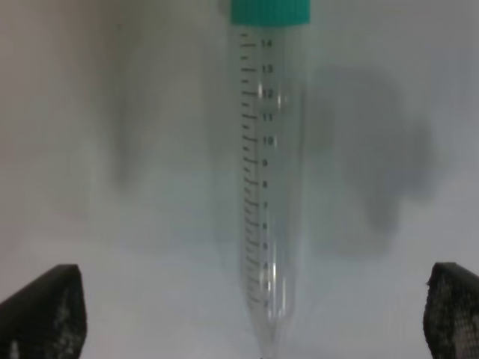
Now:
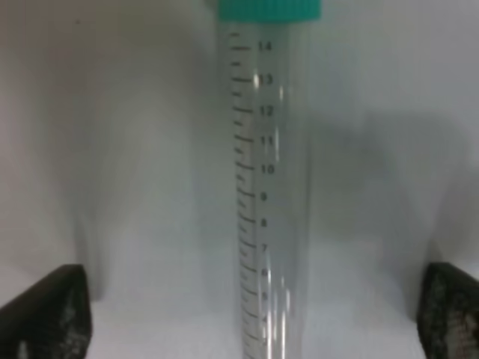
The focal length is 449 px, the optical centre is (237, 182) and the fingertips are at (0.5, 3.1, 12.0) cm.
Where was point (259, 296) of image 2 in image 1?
[261, 246]
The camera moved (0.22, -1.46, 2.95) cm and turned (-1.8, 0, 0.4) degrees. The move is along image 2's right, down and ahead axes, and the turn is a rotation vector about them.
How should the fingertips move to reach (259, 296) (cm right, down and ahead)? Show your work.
Same point in image 1: (261, 246)
Lens distortion: small
Corrected for the turn = (261, 246) rotated by (1.8, 0, -0.4) degrees = (261, 231)
Disparity in y = 231 - 296 = -65 px
Pixels from centre = 231 - 182 = 49 px
Depth = (focal length * move down - pixels from centre * move ahead) / disparity = (449 * (-1.46) - 49 * 2.95) / (-65) = (-655.54 - 144.55) / (-65) = -800.09 / (-65) = 12.3 cm
Right of the camera = (x - centre x) * depth / focal length = (259 - 237) * 12.3 / 449 = 0.6 cm
Down from the camera = (y - centre y) * depth / focal length = (296 - 182) * 12.3 / 449 = 3.1 cm
From the fingertips = (right, down, depth) - fingertips = (0.6, 3.1, 12.3) - (0.5, 3.1, 12.0) = (0.1, 0.0, 0.3) cm
Is that point where the fingertips would close? yes
